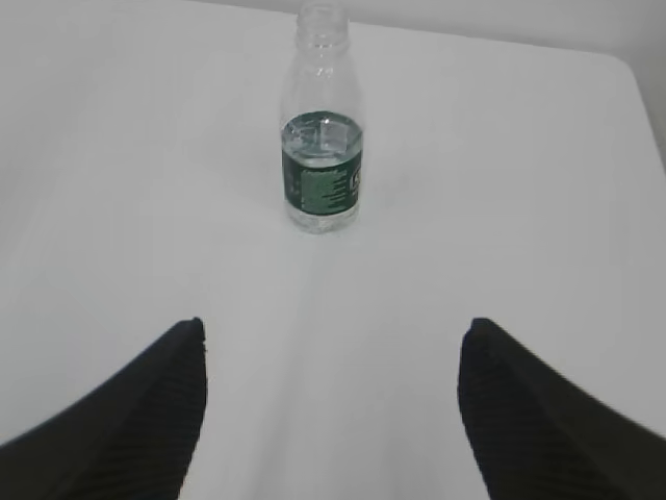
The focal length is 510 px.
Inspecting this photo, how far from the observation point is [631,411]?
334mm

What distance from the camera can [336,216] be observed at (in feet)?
1.293

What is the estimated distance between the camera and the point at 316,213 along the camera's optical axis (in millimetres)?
386

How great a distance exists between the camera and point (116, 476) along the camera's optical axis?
0.252 feet

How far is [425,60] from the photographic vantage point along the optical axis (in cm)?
55.7

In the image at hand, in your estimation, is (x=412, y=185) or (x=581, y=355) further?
(x=412, y=185)

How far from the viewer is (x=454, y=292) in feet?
1.259

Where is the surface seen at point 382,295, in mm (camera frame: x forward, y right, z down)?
(381, 35, 48)

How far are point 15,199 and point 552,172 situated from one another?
460mm

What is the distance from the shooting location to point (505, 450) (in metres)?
0.097

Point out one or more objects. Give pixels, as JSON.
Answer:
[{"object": "Nongfu Spring water bottle", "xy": [324, 125]}]

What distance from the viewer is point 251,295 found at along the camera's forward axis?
37.7cm

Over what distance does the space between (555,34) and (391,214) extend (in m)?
0.337

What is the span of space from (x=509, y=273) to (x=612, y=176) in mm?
156

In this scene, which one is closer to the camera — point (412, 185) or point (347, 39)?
point (347, 39)

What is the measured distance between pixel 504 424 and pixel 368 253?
30.6cm

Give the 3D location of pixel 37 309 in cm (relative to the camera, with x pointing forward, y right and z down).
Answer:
(36.4, -21.0, 5.5)
